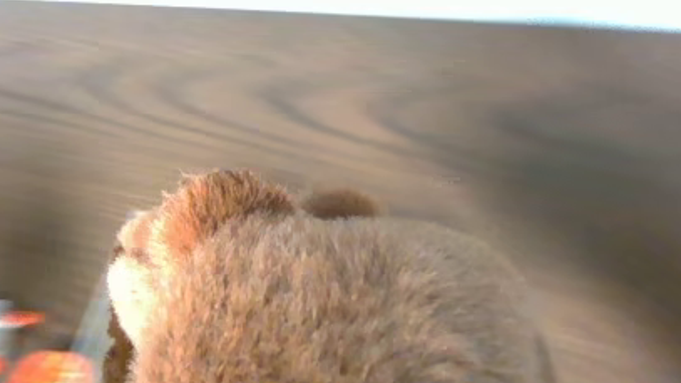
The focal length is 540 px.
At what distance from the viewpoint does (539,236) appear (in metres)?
0.396

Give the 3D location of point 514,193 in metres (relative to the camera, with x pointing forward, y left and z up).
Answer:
(0.411, -0.128, -0.001)

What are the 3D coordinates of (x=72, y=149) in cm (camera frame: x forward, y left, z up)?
(48.5, 24.7, 3.9)

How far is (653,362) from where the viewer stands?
353mm

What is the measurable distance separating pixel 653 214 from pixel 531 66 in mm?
149

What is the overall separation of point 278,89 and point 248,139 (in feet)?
0.180

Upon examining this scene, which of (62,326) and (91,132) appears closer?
(62,326)

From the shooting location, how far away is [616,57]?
446 mm

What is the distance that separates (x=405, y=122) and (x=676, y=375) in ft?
0.830

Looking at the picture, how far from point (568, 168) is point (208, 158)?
0.285 meters

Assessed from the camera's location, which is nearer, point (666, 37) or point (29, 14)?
point (666, 37)

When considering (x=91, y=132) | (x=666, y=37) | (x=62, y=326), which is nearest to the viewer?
(x=62, y=326)

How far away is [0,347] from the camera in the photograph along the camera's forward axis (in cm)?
41.6

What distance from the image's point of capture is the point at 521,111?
0.439 metres

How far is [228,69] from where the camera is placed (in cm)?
49.7

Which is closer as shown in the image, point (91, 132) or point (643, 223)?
point (643, 223)

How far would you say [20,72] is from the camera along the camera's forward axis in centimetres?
53.4

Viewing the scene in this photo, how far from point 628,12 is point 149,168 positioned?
415mm

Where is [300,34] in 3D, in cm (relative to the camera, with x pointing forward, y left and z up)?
(50.1, 3.8, 14.5)

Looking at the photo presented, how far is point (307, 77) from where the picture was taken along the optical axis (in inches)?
18.93

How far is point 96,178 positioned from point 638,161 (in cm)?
43.8

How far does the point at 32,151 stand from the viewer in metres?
0.491

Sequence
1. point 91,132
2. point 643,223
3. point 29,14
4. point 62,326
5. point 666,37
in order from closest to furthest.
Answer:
1. point 643,223
2. point 62,326
3. point 666,37
4. point 91,132
5. point 29,14
